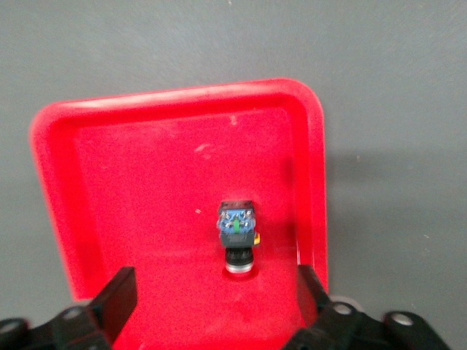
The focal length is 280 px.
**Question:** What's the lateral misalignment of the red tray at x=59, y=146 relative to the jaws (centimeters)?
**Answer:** left: 15.8

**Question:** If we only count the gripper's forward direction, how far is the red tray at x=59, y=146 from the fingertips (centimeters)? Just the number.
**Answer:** 11.1

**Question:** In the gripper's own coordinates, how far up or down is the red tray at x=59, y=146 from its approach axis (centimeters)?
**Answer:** up: 8.3

